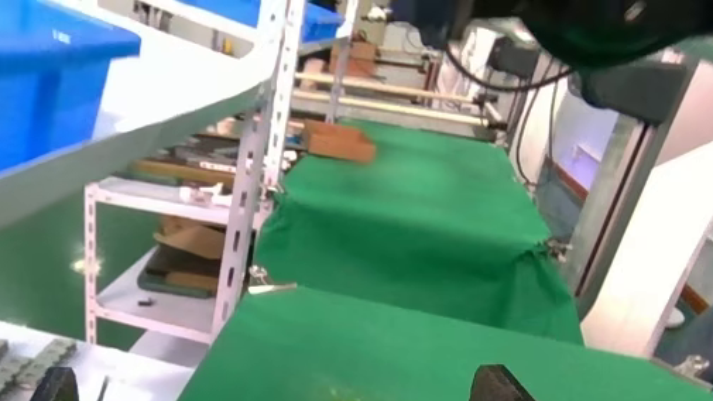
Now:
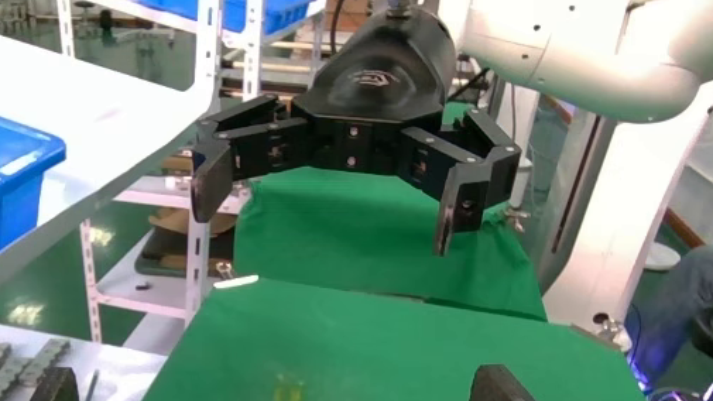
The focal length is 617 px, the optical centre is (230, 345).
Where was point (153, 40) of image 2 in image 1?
hidden
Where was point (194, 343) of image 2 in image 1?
[229, 349]
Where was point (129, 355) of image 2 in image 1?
[144, 362]
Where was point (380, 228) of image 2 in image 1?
[413, 250]
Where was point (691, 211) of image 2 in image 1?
[693, 271]
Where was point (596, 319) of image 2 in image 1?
hidden
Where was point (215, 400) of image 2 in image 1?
out of view
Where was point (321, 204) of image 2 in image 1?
[352, 220]
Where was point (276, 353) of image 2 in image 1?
[326, 366]
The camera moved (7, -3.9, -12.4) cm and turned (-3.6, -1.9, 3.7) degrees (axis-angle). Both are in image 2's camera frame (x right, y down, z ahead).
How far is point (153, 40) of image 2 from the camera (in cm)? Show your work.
Match in image 1: hidden, so can't triangulate
Depth ≈ 504.2 cm
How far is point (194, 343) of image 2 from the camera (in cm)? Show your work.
Match in image 1: (229, 349)
Lens distortion: small
Without the rotation = (229, 349) rotated by (3.6, 1.9, -3.7) degrees = (248, 310)
Disparity in x = 248 - 194 = 54 px
Pixels from centre = 248 - 230 = 18 px
Depth = (focal length * move right - pixels from centre * move ahead) / disparity = (617 * 7 - 18 * (-12.4)) / 54 = (4319 - (-223.2)) / 54 = 4542.2 / 54 = 84.1 cm
